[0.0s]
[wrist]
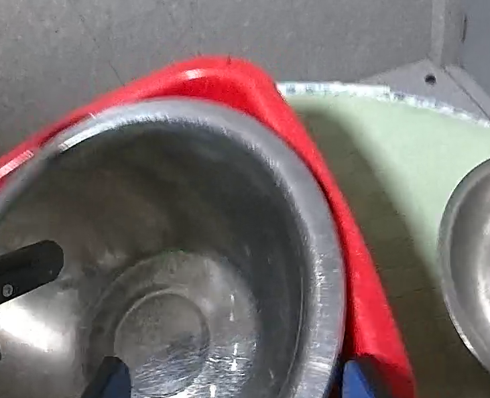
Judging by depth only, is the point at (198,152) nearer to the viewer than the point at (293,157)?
nope
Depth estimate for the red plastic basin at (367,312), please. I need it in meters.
0.108 metres
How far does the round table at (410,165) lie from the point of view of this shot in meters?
0.182 metres
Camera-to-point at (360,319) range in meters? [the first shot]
0.108 metres
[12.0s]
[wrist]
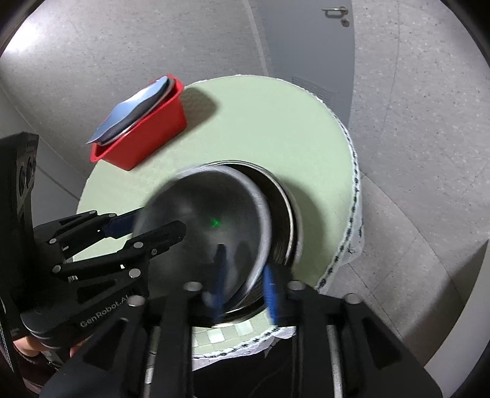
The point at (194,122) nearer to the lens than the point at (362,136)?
yep
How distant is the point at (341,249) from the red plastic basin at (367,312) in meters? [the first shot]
0.021 metres
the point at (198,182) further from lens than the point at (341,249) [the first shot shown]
yep
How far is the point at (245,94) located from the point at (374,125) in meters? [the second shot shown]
0.952 metres
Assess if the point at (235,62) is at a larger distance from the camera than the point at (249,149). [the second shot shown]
yep
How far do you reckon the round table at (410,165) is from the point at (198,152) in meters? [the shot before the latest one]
0.096 metres
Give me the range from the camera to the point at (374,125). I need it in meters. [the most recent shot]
0.841 metres
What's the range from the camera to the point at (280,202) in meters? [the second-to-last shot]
0.139 metres
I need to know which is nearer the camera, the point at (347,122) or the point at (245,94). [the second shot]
the point at (245,94)
